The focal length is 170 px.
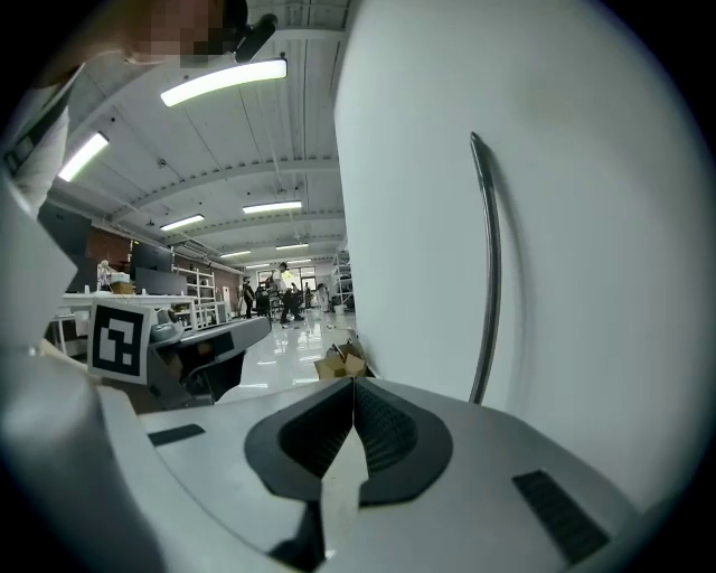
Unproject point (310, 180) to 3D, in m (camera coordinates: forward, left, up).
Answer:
(3.027, 0.950, 2.253)

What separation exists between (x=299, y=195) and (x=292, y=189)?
0.842ft

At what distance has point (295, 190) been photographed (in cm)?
327.4

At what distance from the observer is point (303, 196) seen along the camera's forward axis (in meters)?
3.533

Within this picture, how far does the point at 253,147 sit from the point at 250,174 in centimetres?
46.6

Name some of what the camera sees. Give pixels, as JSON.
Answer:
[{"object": "handle", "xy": [490, 280]}]

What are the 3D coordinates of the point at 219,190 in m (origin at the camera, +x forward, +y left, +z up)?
(2.557, 2.782, 2.031)

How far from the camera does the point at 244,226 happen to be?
3914 millimetres

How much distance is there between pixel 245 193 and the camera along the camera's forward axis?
2895 millimetres

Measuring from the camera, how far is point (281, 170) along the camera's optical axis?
2345 mm

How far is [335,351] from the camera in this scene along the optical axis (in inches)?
39.50

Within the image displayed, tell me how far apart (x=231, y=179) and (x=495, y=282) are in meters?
3.627

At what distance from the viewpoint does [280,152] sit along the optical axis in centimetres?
214.4

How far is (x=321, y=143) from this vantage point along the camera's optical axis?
213.3 centimetres
